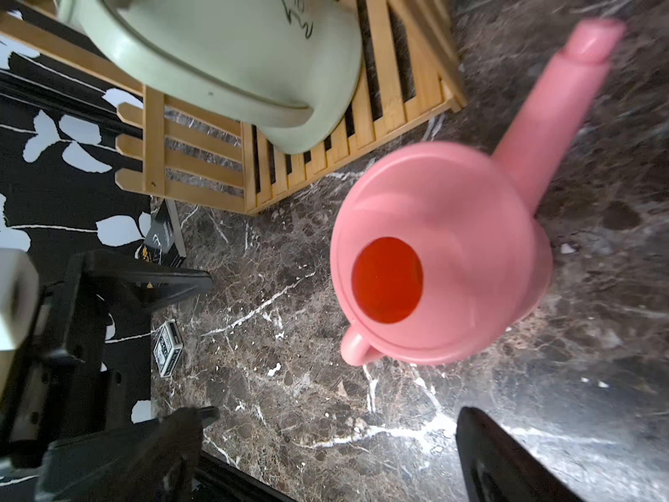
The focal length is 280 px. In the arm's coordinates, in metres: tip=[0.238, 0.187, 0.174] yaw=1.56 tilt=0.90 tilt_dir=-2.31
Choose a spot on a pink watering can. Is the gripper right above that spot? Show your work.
Pink watering can: at (441, 249)
Where the gripper would land: (474, 343)
Gap right in the picture ~ 0.021 m, ignoring height (the point only appears left of the landing spot because of the viewpoint)
Gap up in the picture ~ 0.055 m
Picture right, in the arm's axes = (cos(yaw), sin(yaw)) = (cos(1.56), sin(1.56)) = (0.011, 1.000)
Picture up, in the arm's axes = (-sin(yaw), cos(yaw)) = (-1.000, 0.011)
Move = gap right * picture right + gap up * picture up = 0.021 * (0.011, 1.000) + 0.055 * (-1.000, 0.011) = (-0.055, 0.022) m
New position = tip + move = (0.238, 0.187) + (-0.055, 0.022) = (0.183, 0.209) m
Length of the move = sqrt((-0.055)**2 + 0.022**2) = 0.059 m
Lined up (within 0.02 m)? 0.059 >= 0.02, so no
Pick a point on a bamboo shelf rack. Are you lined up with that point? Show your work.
Bamboo shelf rack: at (274, 175)
Where the gripper would land: (474, 343)
Gap right in the picture ~ -0.230 m
Gap up in the picture ~ 0.175 m
Picture right, in the arm's axes = (cos(yaw), sin(yaw)) = (cos(1.56), sin(1.56)) = (0.011, 1.000)
Picture up, in the arm's axes = (-sin(yaw), cos(yaw)) = (-1.000, 0.011)
Move = gap right * picture right + gap up * picture up = -0.230 * (0.011, 1.000) + 0.175 * (-1.000, 0.011) = (-0.178, -0.228) m
New position = tip + move = (0.238, 0.187) + (-0.178, -0.228) = (0.060, -0.041) m
Length of the move = sqrt((-0.178)**2 + (-0.228)**2) = 0.289 m
Lined up (within 0.02 m)? 0.289 >= 0.02, so no
